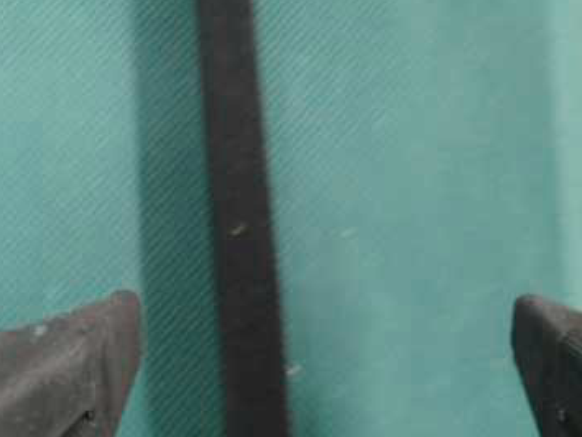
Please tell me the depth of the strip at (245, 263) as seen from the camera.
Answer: 179 mm
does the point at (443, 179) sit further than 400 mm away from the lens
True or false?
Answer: False
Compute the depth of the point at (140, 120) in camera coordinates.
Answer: 196 mm
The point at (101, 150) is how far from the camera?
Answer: 194 mm
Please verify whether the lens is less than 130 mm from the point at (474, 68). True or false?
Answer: False
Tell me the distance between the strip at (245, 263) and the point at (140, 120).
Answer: 37 mm
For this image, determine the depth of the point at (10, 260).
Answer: 188 mm
